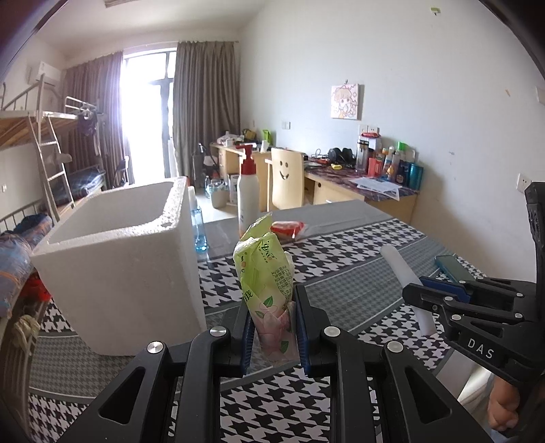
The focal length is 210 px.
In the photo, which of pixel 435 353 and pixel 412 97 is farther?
pixel 412 97

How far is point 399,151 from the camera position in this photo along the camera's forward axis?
104.7cm

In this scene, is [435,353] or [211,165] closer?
[435,353]

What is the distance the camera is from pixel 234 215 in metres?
2.43

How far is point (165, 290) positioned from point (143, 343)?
0.09 meters

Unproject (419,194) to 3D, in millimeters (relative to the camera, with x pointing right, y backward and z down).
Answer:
(883, -1041, -262)

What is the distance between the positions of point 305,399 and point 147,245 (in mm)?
207

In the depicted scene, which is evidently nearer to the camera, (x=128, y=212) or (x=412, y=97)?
(x=128, y=212)

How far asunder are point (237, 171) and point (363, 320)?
2.59m

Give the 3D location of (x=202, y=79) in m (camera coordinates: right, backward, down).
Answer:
(-1.230, -2.705, -2.715)

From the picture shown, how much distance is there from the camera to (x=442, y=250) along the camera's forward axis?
0.43 metres

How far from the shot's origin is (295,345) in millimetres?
97

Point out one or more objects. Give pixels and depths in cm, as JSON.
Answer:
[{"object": "green tissue pack", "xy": [267, 273], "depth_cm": 10.4}, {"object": "strip", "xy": [405, 269], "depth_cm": 17.8}, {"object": "white foam box", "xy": [119, 266], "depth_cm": 13.3}]

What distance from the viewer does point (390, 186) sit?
3.166 ft

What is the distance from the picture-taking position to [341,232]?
0.49 meters

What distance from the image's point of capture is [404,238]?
47.8 centimetres

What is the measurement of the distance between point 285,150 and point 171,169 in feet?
9.70

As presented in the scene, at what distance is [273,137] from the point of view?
8.029ft
